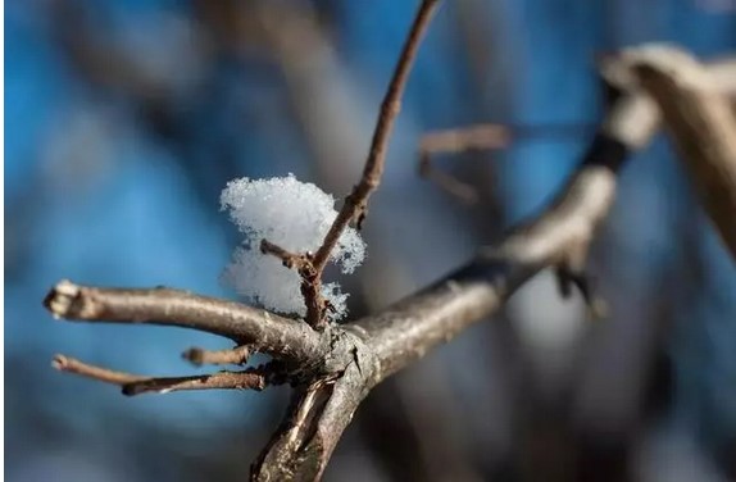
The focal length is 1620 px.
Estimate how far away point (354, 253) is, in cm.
40.0
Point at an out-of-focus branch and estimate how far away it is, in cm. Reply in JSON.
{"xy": [217, 357], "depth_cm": 34.8}
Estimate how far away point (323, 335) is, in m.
0.40
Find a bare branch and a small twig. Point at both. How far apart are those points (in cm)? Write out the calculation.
Bare branch: at (187, 317), depth ≈ 34.5 cm
Small twig: at (162, 381), depth ≈ 35.2 cm
Difference in the image plane ≈ 1.6 cm
Depth difference = 35.2 − 34.5 = 0.7 cm
Distance = √(difference in the image plane² + depth difference²) = √(1.6² + 0.7²) = 1.7 cm
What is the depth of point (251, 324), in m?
0.36
